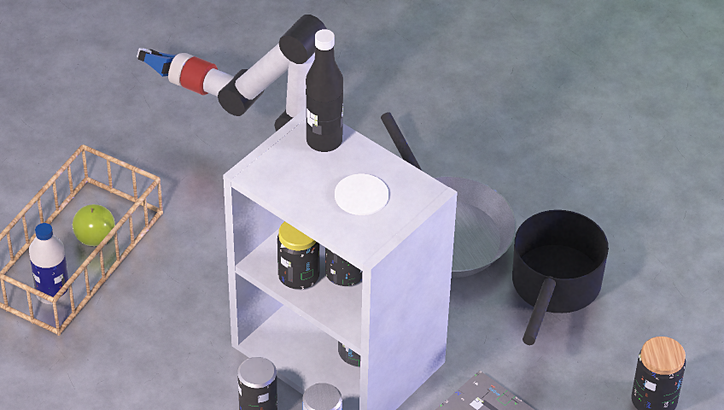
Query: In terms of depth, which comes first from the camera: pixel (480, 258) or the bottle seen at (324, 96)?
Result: The bottle seen at (324, 96)
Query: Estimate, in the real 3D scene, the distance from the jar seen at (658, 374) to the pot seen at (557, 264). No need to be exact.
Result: Roughly 39cm
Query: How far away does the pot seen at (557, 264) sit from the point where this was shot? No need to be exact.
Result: Roughly 382cm
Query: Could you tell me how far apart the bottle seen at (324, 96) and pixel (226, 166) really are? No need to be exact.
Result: Roughly 71cm
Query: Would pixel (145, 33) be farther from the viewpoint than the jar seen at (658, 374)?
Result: Yes
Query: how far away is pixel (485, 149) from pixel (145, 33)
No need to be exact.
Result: Roughly 75cm
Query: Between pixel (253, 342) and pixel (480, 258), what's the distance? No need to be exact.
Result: Roughly 46cm
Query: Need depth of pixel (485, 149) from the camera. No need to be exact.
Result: Roughly 402cm
